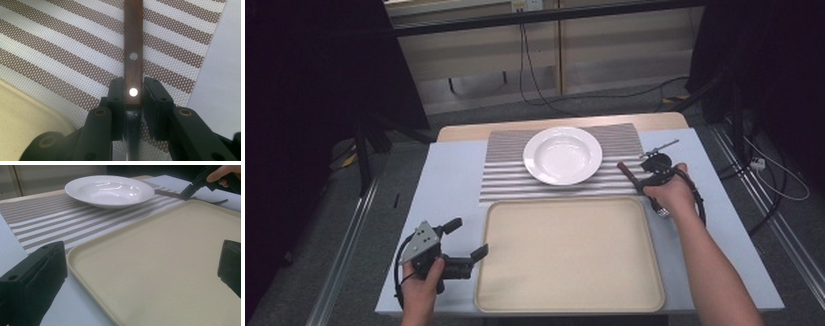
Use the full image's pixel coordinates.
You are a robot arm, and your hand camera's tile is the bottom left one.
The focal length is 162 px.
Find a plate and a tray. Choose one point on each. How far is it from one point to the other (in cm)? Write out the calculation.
Plate: pixel (109, 190), depth ≈ 45.0 cm
Tray: pixel (176, 259), depth ≈ 24.0 cm
Difference across the image ≈ 20.3 cm
Depth difference = 45.0 - 24.0 = 21.0 cm
Distance = √(difference across the image² + depth difference²) = √(20.3² + 21.0²) = 29.2 cm
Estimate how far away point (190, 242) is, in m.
0.279
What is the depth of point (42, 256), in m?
0.071
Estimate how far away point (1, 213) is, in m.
0.319
